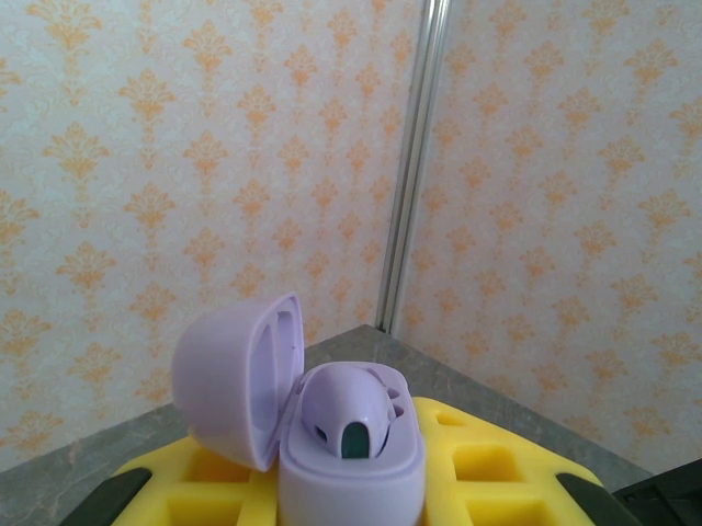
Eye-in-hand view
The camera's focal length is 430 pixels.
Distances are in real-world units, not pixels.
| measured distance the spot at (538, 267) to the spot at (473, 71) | 348 mm. |
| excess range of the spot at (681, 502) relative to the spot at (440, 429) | 105 mm. |
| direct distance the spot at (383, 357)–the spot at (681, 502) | 617 mm. |
